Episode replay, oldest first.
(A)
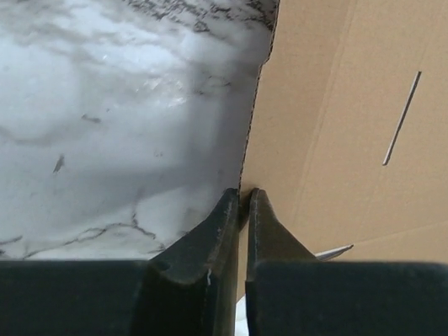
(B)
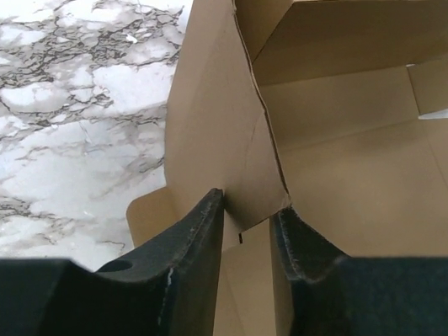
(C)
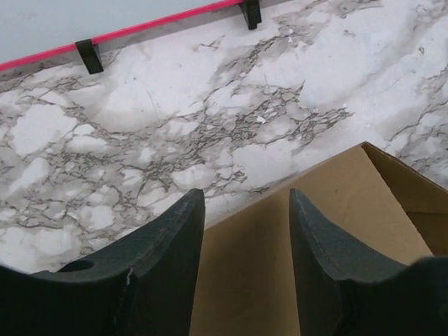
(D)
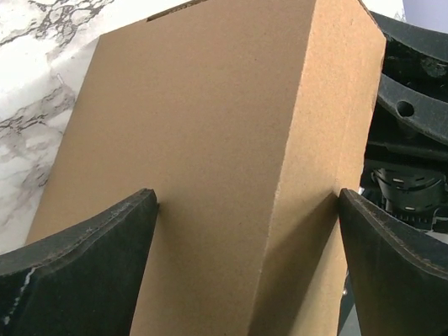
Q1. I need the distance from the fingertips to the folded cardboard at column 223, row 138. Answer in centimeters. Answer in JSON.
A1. {"result_cm": 2.7}

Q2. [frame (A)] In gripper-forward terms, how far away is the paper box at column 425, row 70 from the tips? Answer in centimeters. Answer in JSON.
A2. {"result_cm": 8.5}

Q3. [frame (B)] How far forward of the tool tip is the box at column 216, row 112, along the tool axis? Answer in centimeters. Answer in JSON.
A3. {"result_cm": 2.9}

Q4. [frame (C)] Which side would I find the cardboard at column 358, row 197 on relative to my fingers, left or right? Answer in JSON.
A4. {"result": "right"}

